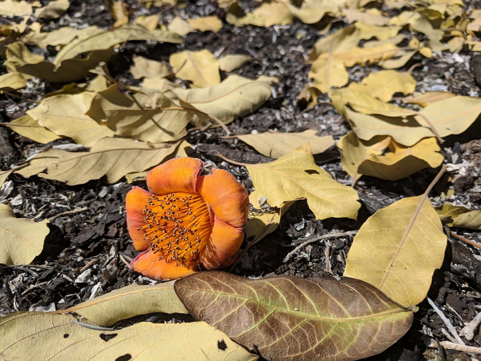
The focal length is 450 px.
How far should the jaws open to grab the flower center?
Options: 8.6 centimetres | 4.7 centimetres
4.7 centimetres
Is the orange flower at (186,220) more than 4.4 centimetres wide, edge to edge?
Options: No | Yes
Yes
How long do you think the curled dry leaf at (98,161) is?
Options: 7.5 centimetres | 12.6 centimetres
12.6 centimetres
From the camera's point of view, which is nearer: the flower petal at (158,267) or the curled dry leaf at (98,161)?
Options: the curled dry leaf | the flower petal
the flower petal
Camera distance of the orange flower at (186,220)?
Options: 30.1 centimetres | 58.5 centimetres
30.1 centimetres
